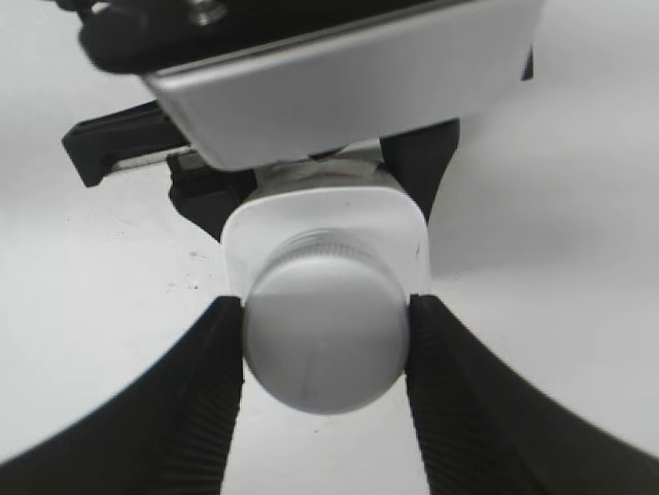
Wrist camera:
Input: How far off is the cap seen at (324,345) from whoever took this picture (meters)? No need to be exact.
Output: 0.11
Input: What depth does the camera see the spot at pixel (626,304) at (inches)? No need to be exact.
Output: 9
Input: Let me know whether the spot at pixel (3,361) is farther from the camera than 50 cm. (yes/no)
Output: no
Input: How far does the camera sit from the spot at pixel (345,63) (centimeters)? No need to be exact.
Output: 9
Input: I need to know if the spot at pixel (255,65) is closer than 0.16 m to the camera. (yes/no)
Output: yes
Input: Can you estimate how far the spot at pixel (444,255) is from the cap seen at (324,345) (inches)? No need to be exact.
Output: 6
